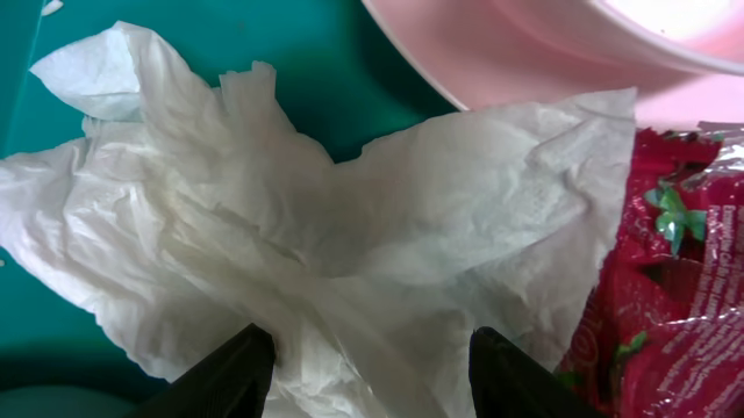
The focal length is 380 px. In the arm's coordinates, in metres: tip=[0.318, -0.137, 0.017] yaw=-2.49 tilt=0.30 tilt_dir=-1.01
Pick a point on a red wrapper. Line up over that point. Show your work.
Red wrapper: pixel (674, 289)
Spot straight below the gripper: (369, 343)
Offset right in the picture ~ 0.057 m
Offset up in the picture ~ 0.022 m
Picture right, in the arm's axes = (cos(yaw), sin(yaw)) = (cos(-2.49), sin(-2.49)) = (-0.795, -0.606)
Picture up, in the arm's axes = (-sin(yaw), cos(yaw)) = (0.606, -0.795)
Move = offset right * picture right + offset up * picture up = 0.057 * (-0.795, -0.606) + 0.022 * (0.606, -0.795) = (-0.032, -0.052) m
Goal = tip + move = (0.318, -0.137) + (-0.032, -0.052) = (0.286, -0.189) m
Distance to move = sqrt((-0.032)**2 + (-0.052)**2) = 0.061 m
Lined up before moving (within 0.02 m)? 0.061 >= 0.02, so no
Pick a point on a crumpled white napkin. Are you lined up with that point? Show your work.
Crumpled white napkin: pixel (349, 232)
Spot straight below the gripper: (369, 343)
Offset right in the picture ~ -0.006 m
Offset up in the picture ~ 0.028 m
Picture right, in the arm's axes = (cos(yaw), sin(yaw)) = (cos(-2.49), sin(-2.49)) = (-0.795, -0.606)
Picture up, in the arm's axes = (-sin(yaw), cos(yaw)) = (0.606, -0.795)
Move = offset right * picture right + offset up * picture up = -0.006 * (-0.795, -0.606) + 0.028 * (0.606, -0.795) = (0.022, -0.019) m
Goal = tip + move = (0.318, -0.137) + (0.022, -0.019) = (0.340, -0.156) m
Distance to move = sqrt(0.022**2 + (-0.019)**2) = 0.029 m
Lined up (within 0.02 m)? 0.029 >= 0.02, so no
